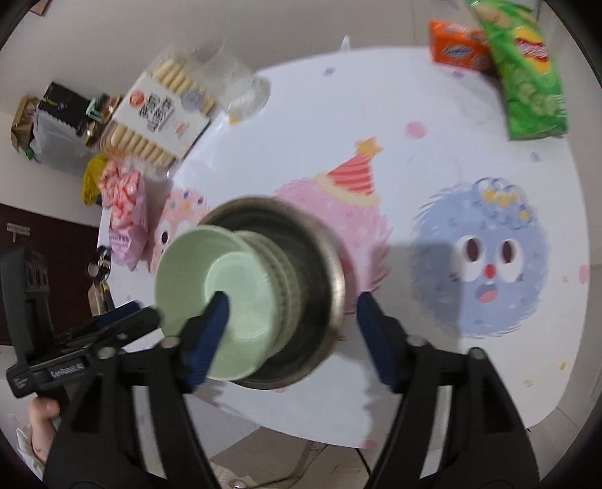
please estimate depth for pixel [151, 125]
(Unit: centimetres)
Depth: 28.0 cm.
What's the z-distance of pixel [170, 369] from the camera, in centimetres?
Pixel [170, 369] sits about 6.1 cm away.
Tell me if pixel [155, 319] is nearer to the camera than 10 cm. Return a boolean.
False
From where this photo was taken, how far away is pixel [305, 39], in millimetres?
About 687 mm from the camera.
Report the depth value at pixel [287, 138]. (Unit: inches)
About 10.8 in from the camera.
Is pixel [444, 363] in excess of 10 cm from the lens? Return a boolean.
False
